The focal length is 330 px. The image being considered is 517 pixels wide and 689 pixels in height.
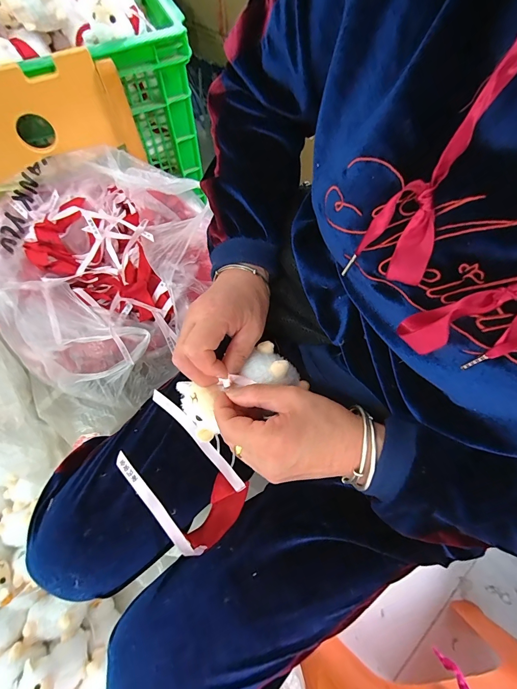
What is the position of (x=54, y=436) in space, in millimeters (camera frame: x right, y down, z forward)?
(-350, 159, 561)

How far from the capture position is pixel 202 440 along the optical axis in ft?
1.02

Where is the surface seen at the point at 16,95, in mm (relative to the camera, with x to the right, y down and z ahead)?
(-332, -343, 449)

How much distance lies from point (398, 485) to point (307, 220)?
0.26m

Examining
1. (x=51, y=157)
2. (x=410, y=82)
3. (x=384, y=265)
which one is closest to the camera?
(x=410, y=82)

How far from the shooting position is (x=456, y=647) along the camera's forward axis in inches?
24.18

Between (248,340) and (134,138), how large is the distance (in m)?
0.47

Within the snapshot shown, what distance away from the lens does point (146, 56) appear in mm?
505

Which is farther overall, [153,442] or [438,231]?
[153,442]

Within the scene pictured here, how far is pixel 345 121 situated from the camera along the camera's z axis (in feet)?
0.76

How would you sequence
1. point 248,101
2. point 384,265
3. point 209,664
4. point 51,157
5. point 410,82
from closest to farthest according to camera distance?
point 410,82 → point 384,265 → point 209,664 → point 248,101 → point 51,157

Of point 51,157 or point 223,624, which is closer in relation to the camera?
point 223,624

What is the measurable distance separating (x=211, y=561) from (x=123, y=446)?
13.4cm

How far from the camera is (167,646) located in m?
0.25

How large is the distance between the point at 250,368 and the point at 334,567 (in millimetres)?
192

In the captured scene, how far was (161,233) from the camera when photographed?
20.48 inches

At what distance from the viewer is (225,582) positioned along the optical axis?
27.6 cm

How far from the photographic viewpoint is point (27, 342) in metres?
0.52

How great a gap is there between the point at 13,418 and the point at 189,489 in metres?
0.32

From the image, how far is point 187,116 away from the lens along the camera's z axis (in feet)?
2.03

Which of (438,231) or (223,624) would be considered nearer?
(438,231)

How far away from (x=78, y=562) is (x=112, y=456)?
0.09m

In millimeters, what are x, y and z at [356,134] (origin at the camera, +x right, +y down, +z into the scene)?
(65, -140, 217)
